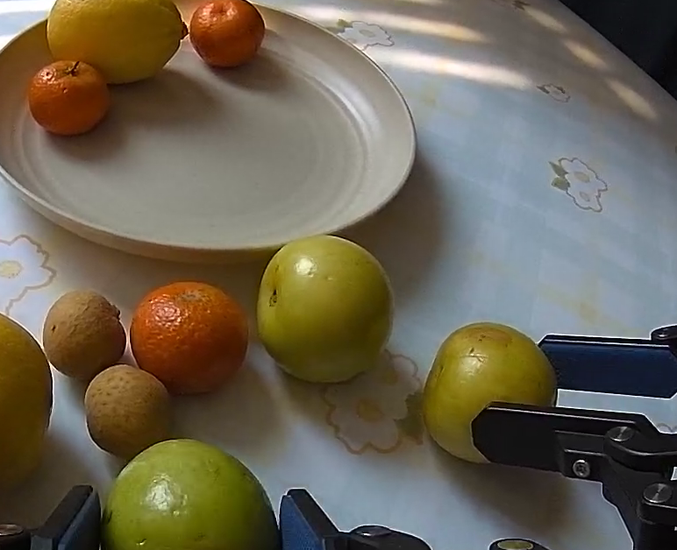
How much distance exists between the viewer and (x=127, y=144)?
0.906ft

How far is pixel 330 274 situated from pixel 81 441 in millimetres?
94

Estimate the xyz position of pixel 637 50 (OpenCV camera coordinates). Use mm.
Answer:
(308, -226, 583)

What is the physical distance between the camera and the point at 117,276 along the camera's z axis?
0.234 meters

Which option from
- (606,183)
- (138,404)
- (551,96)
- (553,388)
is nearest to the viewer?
(138,404)

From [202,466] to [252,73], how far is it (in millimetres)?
244

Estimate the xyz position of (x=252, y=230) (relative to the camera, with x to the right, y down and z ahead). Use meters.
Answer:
(-0.034, -0.018, 0.260)

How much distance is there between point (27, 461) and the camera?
156mm

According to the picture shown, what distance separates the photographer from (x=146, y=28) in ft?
0.898

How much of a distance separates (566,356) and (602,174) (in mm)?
198

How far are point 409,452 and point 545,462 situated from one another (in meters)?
0.057

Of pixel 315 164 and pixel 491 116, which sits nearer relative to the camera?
pixel 315 164

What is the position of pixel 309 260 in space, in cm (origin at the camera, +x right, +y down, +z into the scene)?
(-0.9, -0.5, 20.8)

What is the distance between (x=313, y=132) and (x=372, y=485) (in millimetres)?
175

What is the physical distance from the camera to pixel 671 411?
27.0 centimetres

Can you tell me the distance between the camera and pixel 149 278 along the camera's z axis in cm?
23.7

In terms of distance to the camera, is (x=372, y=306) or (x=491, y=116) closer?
(x=372, y=306)

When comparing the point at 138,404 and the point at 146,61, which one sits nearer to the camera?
the point at 138,404

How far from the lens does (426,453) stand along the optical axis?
0.223 m

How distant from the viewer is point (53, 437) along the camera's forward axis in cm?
18.6

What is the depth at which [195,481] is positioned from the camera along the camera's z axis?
13.5 cm

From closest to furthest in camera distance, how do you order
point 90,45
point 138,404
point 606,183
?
1. point 138,404
2. point 90,45
3. point 606,183

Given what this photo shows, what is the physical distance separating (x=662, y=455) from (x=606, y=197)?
24.6 cm
